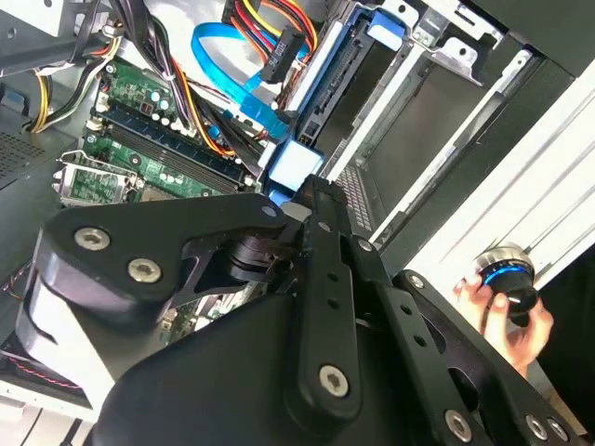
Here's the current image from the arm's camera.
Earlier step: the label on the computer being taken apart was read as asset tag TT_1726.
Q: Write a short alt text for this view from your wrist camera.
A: A black robotic gripper reaches over an open desktop computer while a person's hand holds a round knob-like device at the right.
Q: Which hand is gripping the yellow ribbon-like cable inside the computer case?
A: No hand is gripping it, and that flat ribbon-like cable is blue, not yellow.
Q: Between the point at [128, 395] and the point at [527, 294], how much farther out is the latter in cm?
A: 34.2 cm
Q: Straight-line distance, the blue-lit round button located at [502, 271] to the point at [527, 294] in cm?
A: 3.3 cm
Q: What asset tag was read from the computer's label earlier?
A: TT_1726
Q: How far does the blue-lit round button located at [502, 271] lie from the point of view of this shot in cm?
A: 40.9 cm
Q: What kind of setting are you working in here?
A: Over an opened computer case
